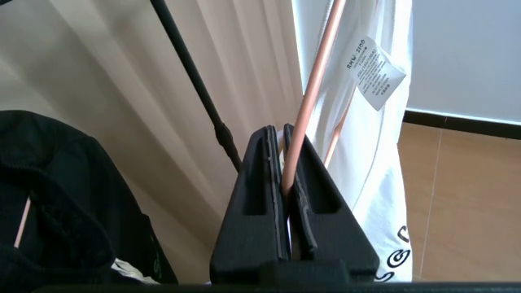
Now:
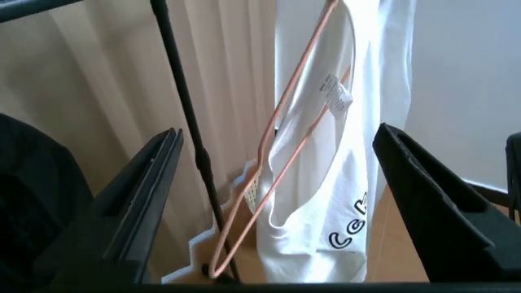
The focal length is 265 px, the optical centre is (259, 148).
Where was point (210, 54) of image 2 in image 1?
[223, 23]
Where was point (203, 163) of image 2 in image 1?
[224, 138]
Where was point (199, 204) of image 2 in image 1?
[234, 179]
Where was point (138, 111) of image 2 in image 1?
[158, 93]
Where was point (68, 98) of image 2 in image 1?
[88, 88]
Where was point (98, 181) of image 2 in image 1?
[132, 166]
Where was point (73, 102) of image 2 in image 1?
[94, 93]
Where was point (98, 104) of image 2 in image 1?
[118, 91]
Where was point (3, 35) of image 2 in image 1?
[16, 34]
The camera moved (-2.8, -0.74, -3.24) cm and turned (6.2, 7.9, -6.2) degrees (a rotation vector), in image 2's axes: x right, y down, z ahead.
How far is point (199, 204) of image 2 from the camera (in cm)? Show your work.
Match in image 1: (234, 179)
Lens distortion: small
Without the rotation = (234, 179) rotated by (-6.2, -7.9, 6.2) degrees = (191, 205)
Shift in x = 191 - 199 = -8 px, too small to triangulate
Depth by eye: about 114.9 cm
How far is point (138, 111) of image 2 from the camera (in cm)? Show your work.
Match in image 1: (158, 93)
Lens distortion: small
Without the rotation = (158, 93) rotated by (-6.2, -7.9, 6.2) degrees = (122, 107)
Shift in x = 122 - 138 = -16 px
Pixels from centre = 122 - 259 = -137 px
Depth = (focal length * move right - pixels from centre * move ahead) / shift = (265 * (-2.8) - (-137) * (-3.24)) / (-16) = (-742 - 443.88) / (-16) = -1185.88 / (-16) = 74.1 cm
